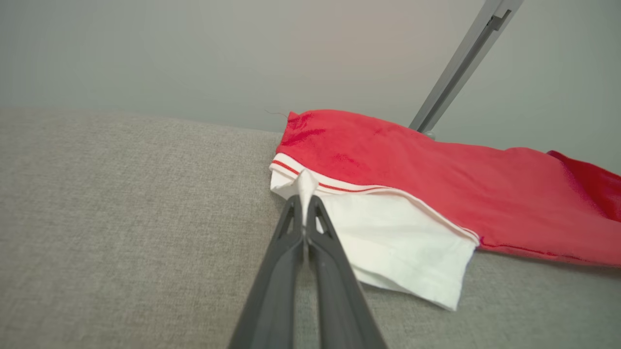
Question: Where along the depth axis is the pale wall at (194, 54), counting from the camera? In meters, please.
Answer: Close to 0.409 m.

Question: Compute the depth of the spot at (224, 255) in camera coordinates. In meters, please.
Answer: Close to 0.134 m.

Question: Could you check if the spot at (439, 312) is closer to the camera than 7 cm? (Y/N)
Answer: N

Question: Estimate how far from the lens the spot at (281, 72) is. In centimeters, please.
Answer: 44.8 cm, roughly.

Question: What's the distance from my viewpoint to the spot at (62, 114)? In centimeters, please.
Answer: 18.8 cm from the camera.

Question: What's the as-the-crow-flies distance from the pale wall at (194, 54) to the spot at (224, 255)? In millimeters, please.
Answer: Straight line: 416 mm.

